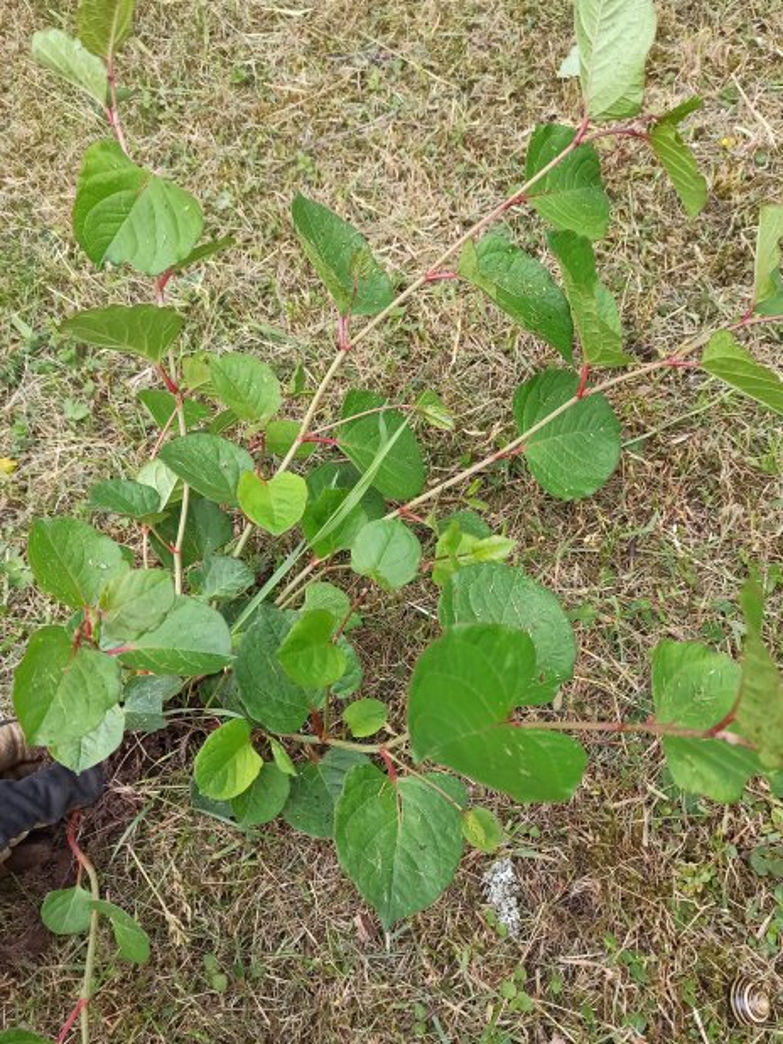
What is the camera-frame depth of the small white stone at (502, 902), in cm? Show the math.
Edges: (504, 857), (510, 936)
True size across the view ≈ 4.6 cm
Apparent size = sqrt((510 - 504)^2 + (936 - 857)^2) = 79 px
Focal length ≈ 1070 px
Distance from the camera = focal length * true size / apparent size = 1070 * 4.6 / 79 = 62.3 cm
